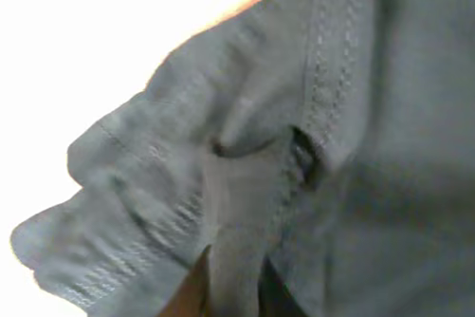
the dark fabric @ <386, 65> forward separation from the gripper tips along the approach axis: 0.070 m
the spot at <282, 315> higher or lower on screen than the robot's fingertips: lower
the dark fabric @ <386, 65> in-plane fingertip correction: 0.068 m right / 0.046 m up
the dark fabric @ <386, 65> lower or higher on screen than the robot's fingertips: higher
